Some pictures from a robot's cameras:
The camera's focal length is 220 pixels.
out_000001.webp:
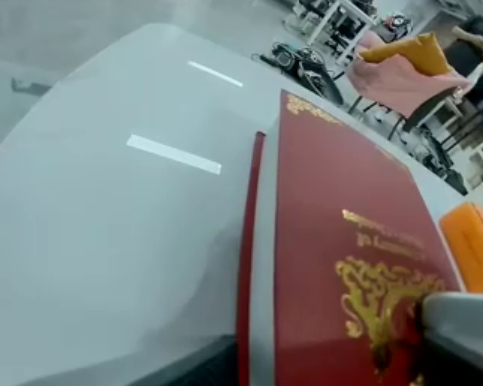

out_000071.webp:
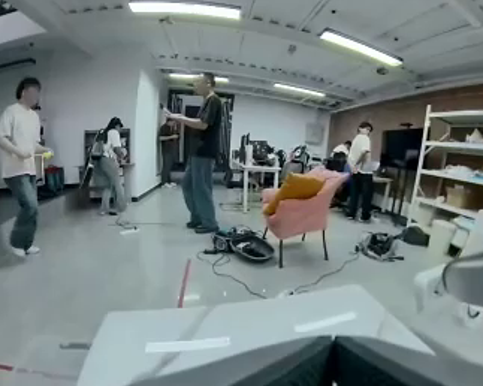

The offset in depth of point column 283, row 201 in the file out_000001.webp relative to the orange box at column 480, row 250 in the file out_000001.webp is -88 mm.
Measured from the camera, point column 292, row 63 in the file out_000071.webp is 4384 mm away.
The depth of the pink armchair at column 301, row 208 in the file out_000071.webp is 1861 mm.
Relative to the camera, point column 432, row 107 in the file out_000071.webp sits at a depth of 2900 mm.
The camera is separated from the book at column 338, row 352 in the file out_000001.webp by 66 mm.
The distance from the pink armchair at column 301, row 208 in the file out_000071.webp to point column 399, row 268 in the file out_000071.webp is 1164 mm.
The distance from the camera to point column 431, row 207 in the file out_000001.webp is 297 mm.
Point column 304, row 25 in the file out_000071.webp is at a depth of 2862 mm.
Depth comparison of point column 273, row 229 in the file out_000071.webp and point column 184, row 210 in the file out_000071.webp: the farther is point column 184, row 210 in the file out_000071.webp.
